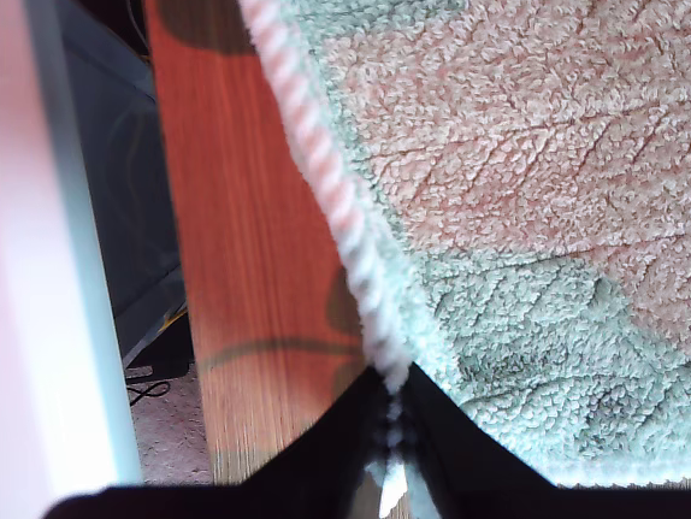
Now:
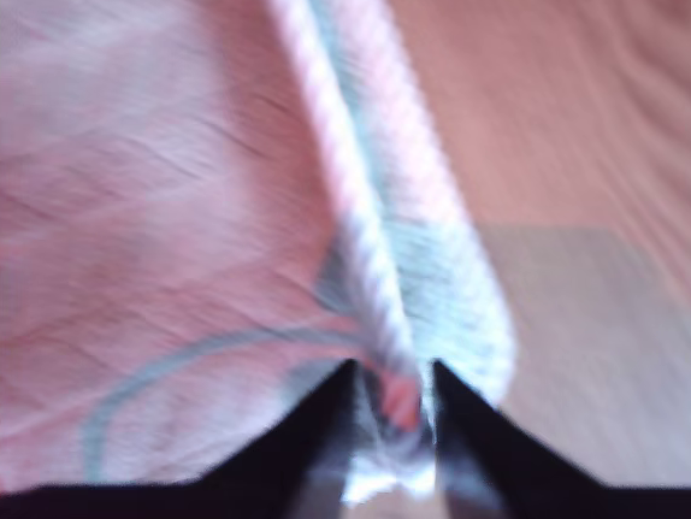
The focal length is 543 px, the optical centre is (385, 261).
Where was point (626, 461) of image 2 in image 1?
out of view
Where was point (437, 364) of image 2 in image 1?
on the gripper
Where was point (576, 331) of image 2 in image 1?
out of view
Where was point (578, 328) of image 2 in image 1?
out of view
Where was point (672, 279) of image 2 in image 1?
out of view
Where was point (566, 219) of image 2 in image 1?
out of view
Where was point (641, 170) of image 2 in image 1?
out of view
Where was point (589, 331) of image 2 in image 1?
out of view
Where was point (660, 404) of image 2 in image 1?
out of view
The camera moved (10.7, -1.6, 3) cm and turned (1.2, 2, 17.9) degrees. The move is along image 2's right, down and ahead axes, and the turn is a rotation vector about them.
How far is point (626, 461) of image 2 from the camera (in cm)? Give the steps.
Same point in image 1: out of view, so can't triangulate
Depth by eye ≈ 17.2 cm
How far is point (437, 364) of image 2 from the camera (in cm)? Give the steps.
Same point in image 1: it moves with the camera, so can't triangulate
Depth by eye ≈ 12.7 cm
